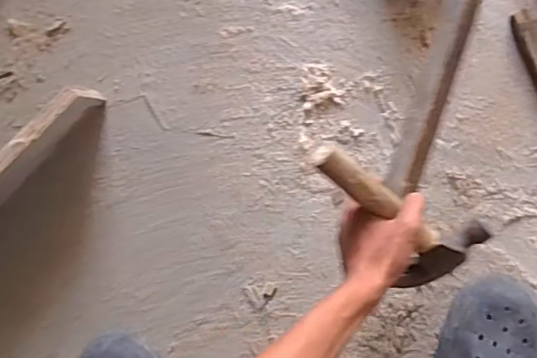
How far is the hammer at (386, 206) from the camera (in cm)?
53.6
